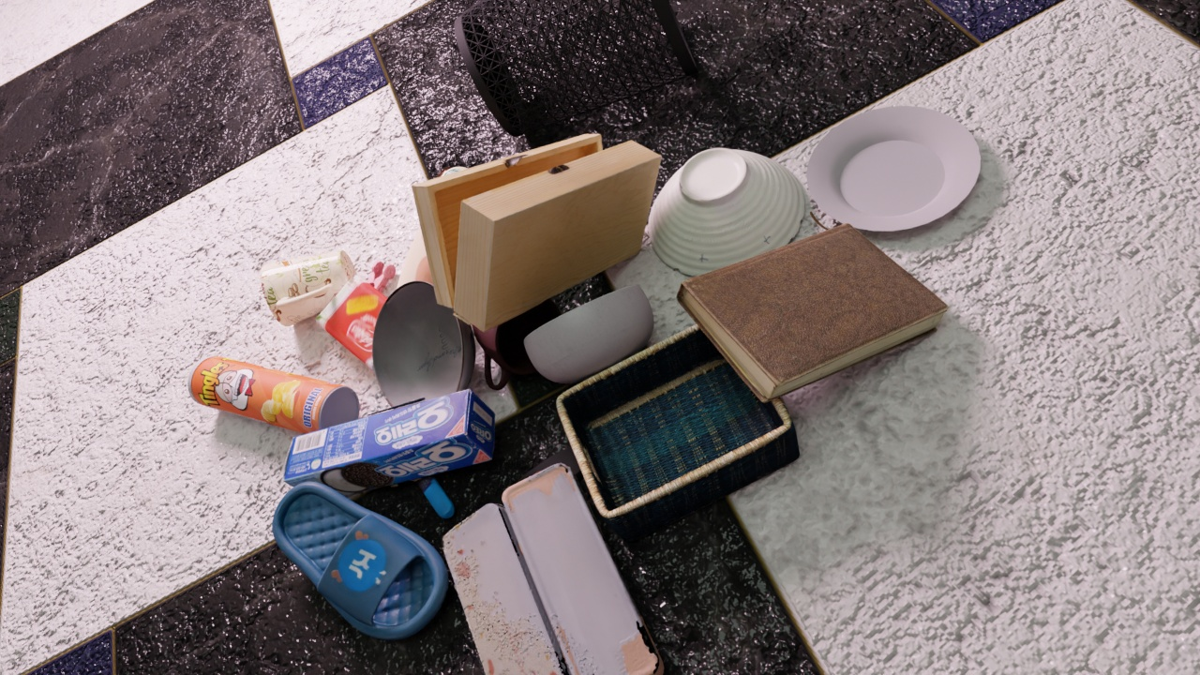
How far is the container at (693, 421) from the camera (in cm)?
80.3
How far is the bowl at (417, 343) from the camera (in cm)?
93.8
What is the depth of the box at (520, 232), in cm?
88.8
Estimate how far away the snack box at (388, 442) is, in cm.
89.0
